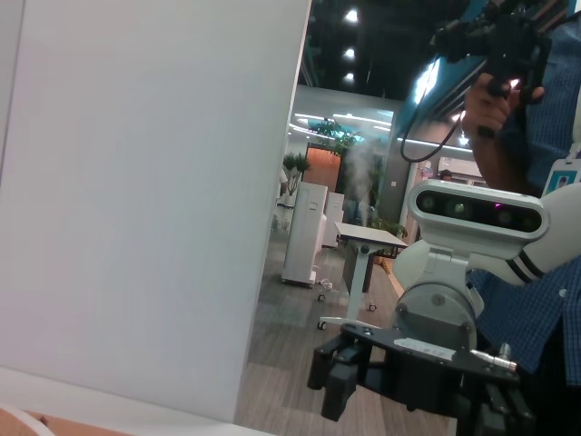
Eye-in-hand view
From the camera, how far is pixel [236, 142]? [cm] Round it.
75 centimeters
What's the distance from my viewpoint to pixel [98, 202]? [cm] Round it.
77 centimeters
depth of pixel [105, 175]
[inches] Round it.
30 inches
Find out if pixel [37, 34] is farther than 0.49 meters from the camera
yes
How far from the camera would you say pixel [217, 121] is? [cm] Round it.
74 centimeters
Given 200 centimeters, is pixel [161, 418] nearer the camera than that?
yes
